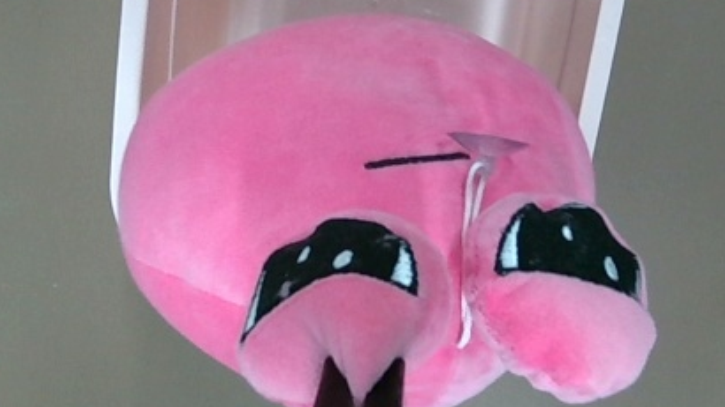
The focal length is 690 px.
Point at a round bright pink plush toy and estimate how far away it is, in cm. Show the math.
Pixel: (359, 191)
Opposite edges: (122, 239), (593, 197)
Apparent size = √((593 − 122)² + (239 − 197)²) = 473 px
Real size ≈ 15.6 cm
Distance = focal length × real size / apparent size = 690 × 15.6 / 473 = 22.8 cm
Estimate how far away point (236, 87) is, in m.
0.238
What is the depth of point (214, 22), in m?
0.432
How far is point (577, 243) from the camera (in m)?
0.179
